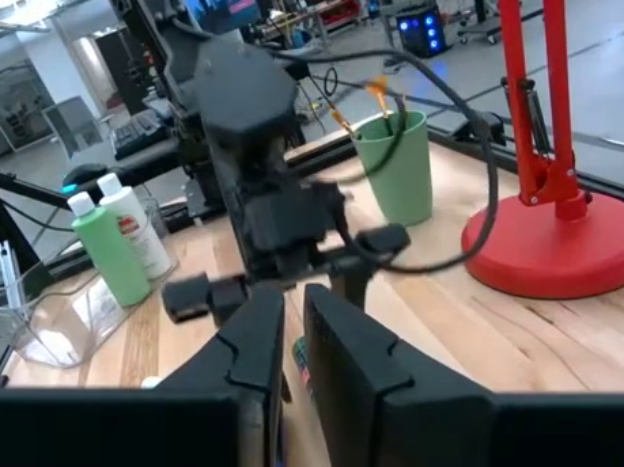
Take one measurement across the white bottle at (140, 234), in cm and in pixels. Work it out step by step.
True size ≈ 16.6 cm
Edges: (102, 176), (165, 271)
Size in the image = √((165 - 102)² + (271 - 176)²) = 114 px
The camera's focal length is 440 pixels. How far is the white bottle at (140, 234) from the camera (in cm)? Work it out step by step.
Distance from the camera = focal length × true size / size in the image = 440 × 16.6 / 114 = 64.1 cm
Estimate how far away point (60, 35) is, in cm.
473.6
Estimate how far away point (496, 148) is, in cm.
60.1
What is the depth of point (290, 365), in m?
0.41
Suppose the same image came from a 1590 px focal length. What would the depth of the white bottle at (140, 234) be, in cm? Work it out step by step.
Distance from the camera = focal length × true size / size in the image = 1590 × 16.6 / 114 = 231.5 cm
